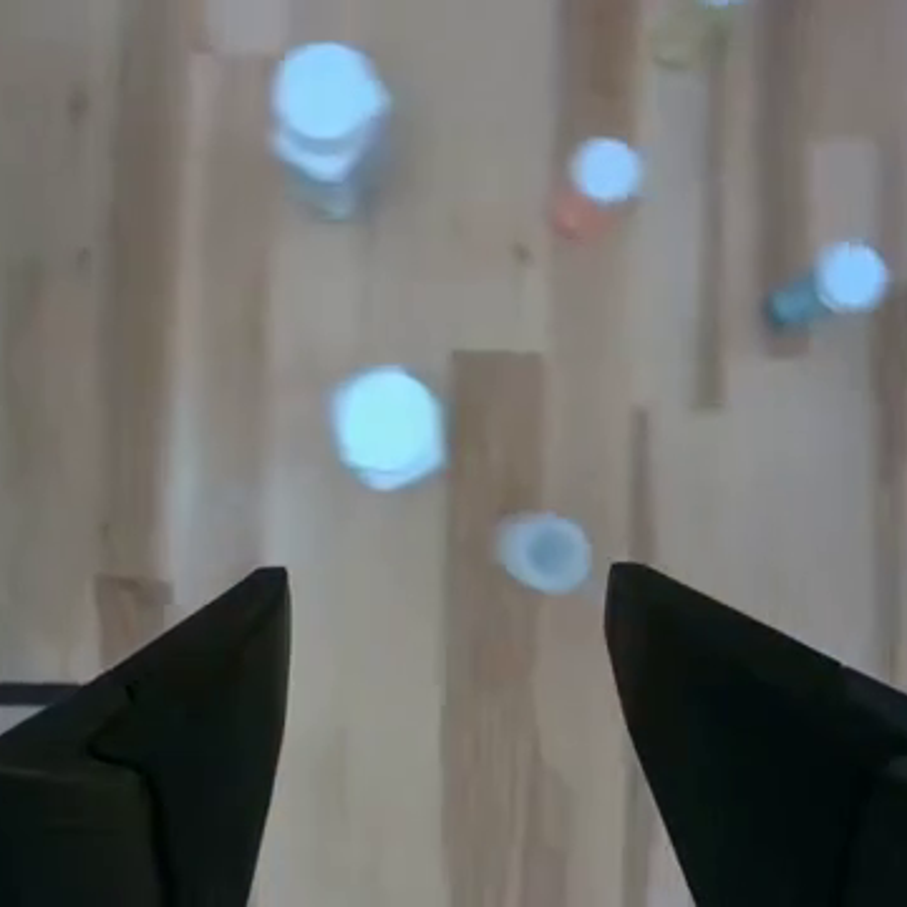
Q: The white bottle @ (328, 96), left of the hand or right of it?
A: I'd say left.
Q: Work out whether, in its camera frame, the gripper shifts up or down to point straight at the white bottle @ (328, 96).
A: Up from the camera's view.
Q: what depth is the white bottle @ (328, 96) at
In centimeters, please.
A: I'd say 32.2 cm.
